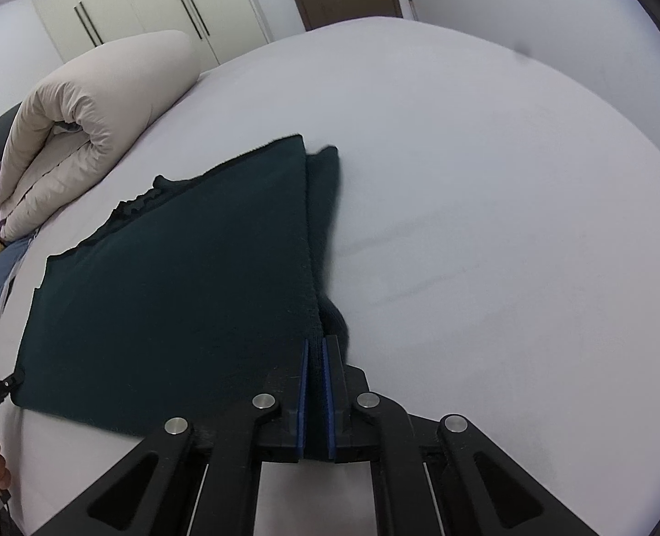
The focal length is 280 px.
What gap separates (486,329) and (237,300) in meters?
0.14

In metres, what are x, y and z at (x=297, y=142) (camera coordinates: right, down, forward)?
(-0.031, -0.126, 0.264)

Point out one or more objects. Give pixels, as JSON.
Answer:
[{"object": "rolled beige duvet", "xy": [89, 116]}]

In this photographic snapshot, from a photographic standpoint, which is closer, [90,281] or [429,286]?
[429,286]

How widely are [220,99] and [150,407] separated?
61.5 cm

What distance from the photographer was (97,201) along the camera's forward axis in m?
0.43

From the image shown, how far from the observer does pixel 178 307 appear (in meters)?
0.17

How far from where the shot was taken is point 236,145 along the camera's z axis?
0.34 metres

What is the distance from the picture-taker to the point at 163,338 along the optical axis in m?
0.17

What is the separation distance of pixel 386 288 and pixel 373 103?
249 mm

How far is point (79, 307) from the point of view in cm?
21.8

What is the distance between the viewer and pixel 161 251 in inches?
8.52

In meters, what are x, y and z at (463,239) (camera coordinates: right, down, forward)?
(0.086, -0.019, 0.168)

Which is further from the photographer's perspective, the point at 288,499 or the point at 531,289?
the point at 531,289

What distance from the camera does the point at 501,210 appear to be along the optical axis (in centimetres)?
16.9

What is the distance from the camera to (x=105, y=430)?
14.9 centimetres

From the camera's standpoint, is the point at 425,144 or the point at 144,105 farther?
the point at 144,105

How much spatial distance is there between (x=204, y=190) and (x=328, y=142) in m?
0.13
